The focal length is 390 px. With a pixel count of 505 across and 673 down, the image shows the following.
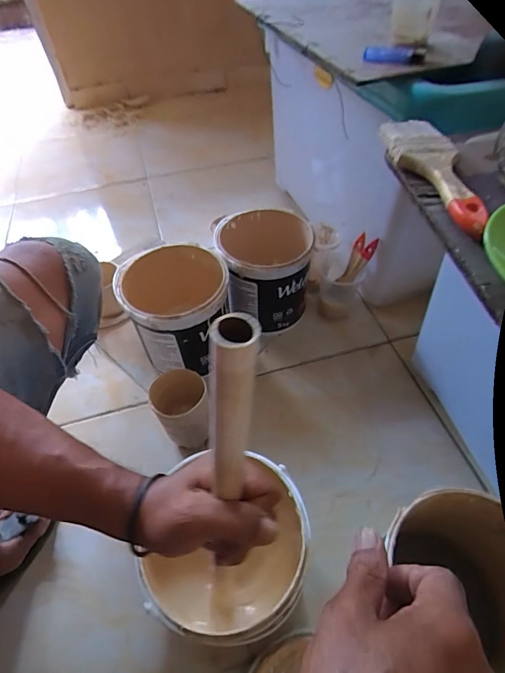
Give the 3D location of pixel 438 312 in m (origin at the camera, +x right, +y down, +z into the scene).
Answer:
(0.302, -0.040, 0.638)

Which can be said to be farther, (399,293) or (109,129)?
(109,129)

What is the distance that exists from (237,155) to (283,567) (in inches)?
48.00

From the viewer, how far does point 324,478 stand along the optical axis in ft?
2.021

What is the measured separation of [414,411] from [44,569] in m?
0.628

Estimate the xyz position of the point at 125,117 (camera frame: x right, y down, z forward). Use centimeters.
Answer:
(-48.1, -83.0, 148.6)

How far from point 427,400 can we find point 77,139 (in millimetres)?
1482

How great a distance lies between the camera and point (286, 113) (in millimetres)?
1055

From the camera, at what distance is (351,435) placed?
67.3 centimetres

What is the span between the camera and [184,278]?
77.7 centimetres

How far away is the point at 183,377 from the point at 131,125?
1226 millimetres

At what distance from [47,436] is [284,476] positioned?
0.823ft

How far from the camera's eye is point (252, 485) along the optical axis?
0.288 metres

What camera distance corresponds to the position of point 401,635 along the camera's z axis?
181mm

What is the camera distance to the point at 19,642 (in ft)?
1.640

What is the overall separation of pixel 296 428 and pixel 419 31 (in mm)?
626

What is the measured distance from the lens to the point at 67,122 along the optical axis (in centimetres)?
146.9

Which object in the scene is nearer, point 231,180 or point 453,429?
point 453,429

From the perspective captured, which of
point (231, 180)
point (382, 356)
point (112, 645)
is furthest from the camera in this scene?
point (231, 180)

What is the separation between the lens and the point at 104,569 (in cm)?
56.1

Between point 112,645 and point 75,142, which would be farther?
point 75,142

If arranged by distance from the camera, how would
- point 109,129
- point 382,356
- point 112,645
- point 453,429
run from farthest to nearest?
1. point 109,129
2. point 382,356
3. point 453,429
4. point 112,645

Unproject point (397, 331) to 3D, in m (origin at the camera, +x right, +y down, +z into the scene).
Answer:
(0.300, -0.011, 0.809)
